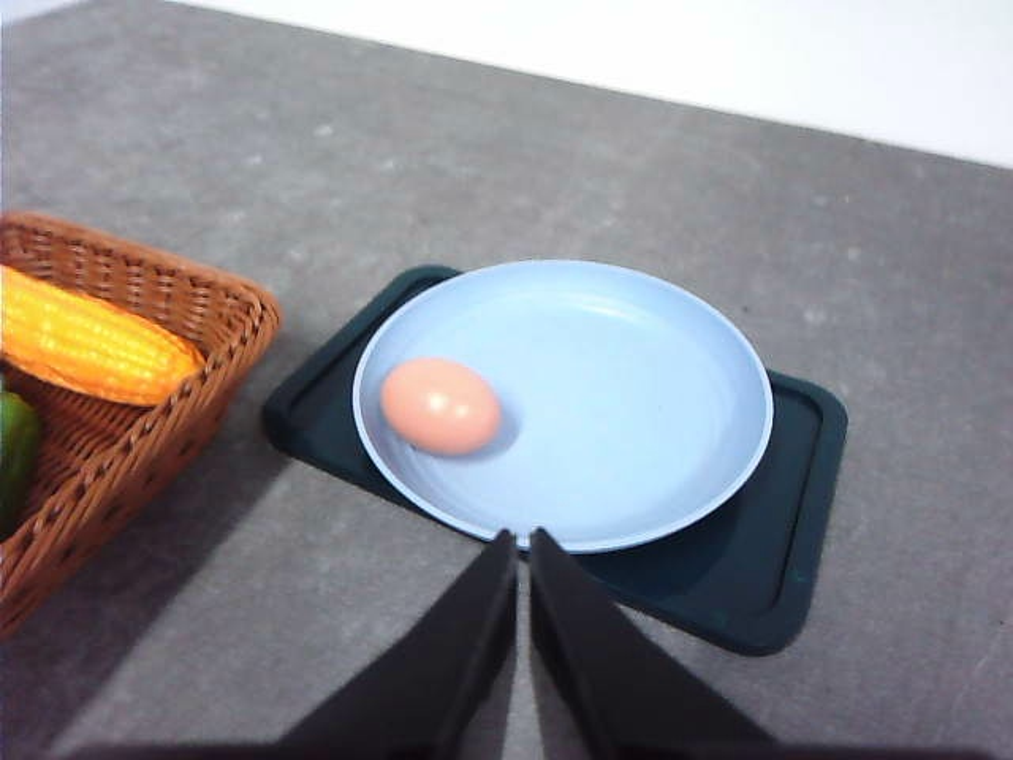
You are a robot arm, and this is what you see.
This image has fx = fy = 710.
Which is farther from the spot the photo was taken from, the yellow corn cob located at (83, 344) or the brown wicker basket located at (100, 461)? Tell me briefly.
The yellow corn cob is the more distant one.
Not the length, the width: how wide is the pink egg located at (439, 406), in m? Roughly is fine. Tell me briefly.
Looks like 0.06 metres.
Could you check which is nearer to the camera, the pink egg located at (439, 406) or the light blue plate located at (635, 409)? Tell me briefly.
That's the pink egg.
